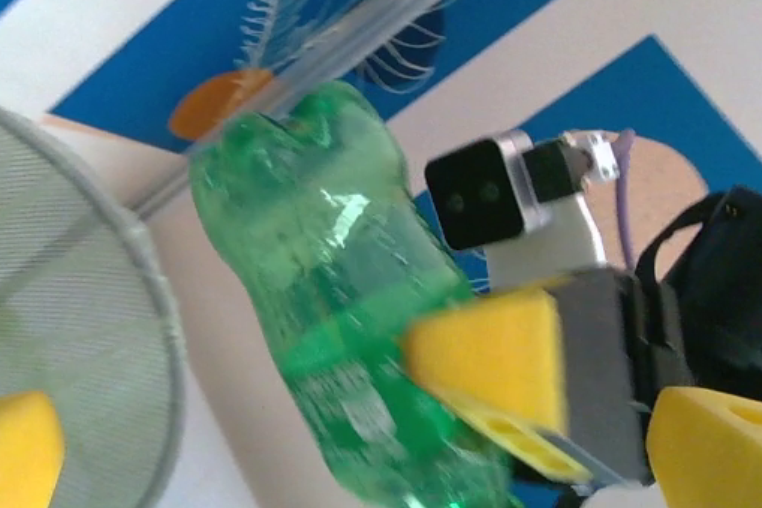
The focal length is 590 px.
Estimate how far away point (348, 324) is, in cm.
15.2
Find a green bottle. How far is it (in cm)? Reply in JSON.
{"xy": [304, 203], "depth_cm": 15.3}
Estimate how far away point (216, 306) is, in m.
0.877
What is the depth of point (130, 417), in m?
0.319
